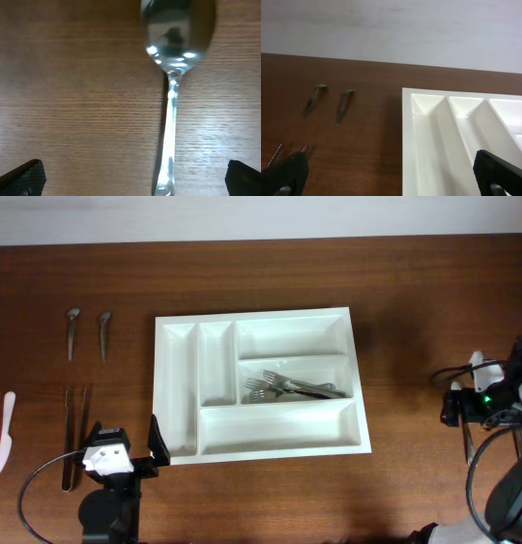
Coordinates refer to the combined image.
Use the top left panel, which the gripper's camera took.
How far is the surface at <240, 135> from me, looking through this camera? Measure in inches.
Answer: 5.6 in
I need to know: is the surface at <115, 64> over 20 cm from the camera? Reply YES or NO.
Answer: NO
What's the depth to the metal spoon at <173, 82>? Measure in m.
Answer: 0.123 m
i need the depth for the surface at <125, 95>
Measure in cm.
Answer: 13.5 cm
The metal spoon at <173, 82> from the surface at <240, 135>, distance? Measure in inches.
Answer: 2.7 in
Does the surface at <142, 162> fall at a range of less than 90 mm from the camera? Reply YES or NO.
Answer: NO
